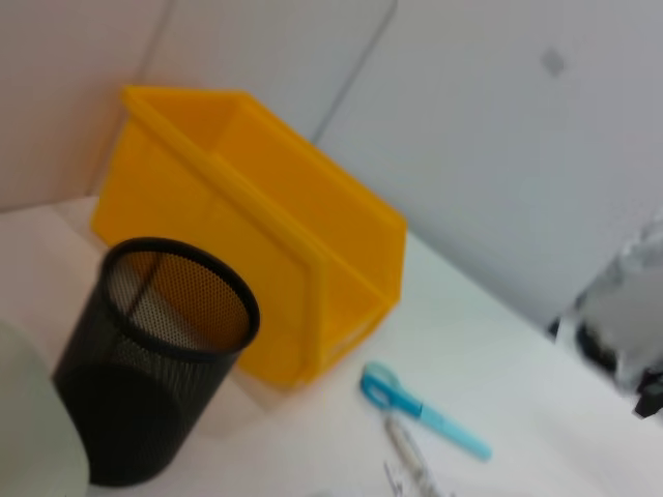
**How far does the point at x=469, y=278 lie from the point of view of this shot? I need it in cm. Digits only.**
85.0

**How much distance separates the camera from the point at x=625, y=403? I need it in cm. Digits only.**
73.7

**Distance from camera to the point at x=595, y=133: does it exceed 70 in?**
no

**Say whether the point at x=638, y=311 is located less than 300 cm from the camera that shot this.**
yes

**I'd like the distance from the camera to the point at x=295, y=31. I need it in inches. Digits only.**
24.5

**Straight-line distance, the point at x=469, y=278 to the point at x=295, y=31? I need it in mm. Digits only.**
407

